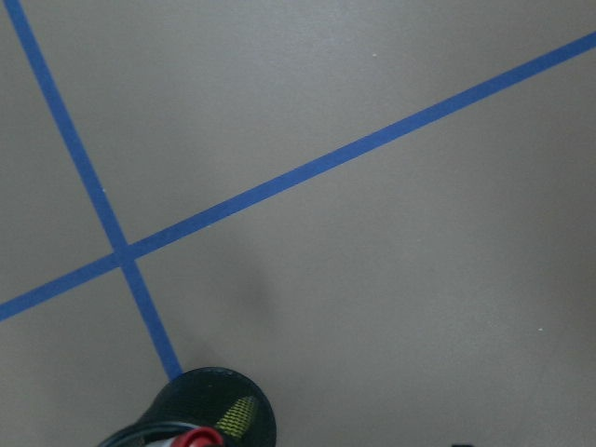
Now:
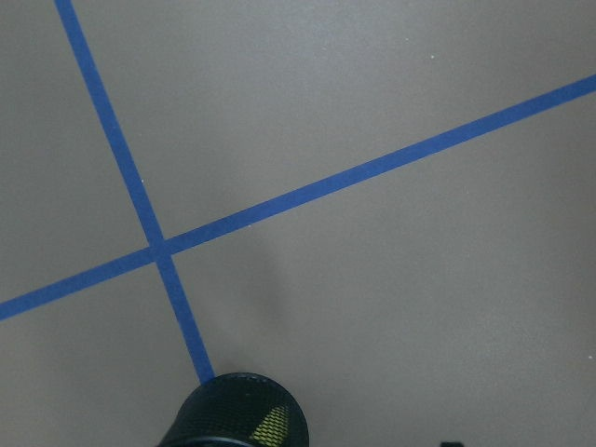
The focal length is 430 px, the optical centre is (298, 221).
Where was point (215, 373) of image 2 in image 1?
[183, 370]
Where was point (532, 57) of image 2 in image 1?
[465, 52]
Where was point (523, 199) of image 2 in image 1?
[466, 185]
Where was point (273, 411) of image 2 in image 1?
[238, 400]
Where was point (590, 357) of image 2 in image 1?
[541, 329]
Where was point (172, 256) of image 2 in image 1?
[136, 260]
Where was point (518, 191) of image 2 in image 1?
[460, 178]
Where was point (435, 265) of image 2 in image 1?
[387, 253]
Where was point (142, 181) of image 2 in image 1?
[103, 190]
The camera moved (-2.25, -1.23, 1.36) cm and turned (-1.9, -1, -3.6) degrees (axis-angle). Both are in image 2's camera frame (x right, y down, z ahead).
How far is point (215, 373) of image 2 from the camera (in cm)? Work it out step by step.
In image 1: (183, 370)
Lens distortion: small
With the camera's turn undone = (183, 370) rotated by (1.9, 1, 3.6) degrees = (184, 346)
Disparity in x = 184 - 215 = -31 px
Pixels from centre = 184 - 298 = -114 px
Depth = (focal length * move right - pixels from centre * move ahead) / disparity = (430 * (-2.25) - (-114) * 1.36) / (-31) = (-967.5 - (-155.04)) / (-31) = -812.46 / (-31) = 26.2 cm
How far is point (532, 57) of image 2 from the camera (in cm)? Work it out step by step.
In image 1: (465, 52)
Lens distortion: small
With the camera's turn undone = (465, 52) rotated by (1.9, 1, 3.6) degrees = (487, 45)
Disparity in x = 487 - 532 = -45 px
Pixels from centre = 487 - 298 = 189 px
Depth = (focal length * move right - pixels from centre * move ahead) / disparity = (430 * (-2.25) - 189 * 1.36) / (-45) = (-967.5 - 257.04) / (-45) = -1224.54 / (-45) = 27.2 cm
